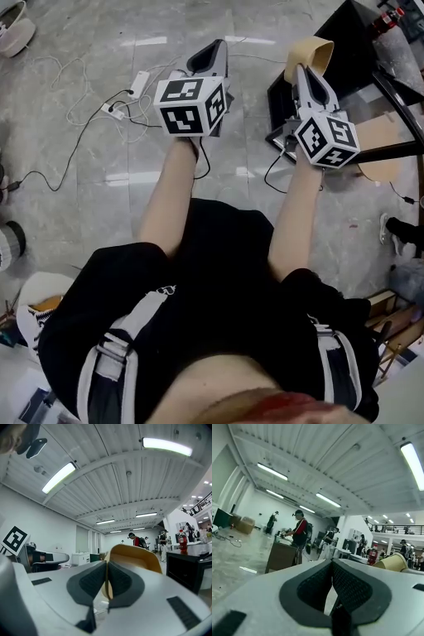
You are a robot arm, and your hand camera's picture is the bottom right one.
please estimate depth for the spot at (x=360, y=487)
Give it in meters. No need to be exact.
2.48
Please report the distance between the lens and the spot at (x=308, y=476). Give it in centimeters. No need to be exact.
282
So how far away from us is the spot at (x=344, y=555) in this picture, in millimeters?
3882
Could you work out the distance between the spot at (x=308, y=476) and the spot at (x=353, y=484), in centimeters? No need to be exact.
156
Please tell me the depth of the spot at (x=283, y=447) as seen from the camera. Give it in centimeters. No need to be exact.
177
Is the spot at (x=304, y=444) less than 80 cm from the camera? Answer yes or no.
no
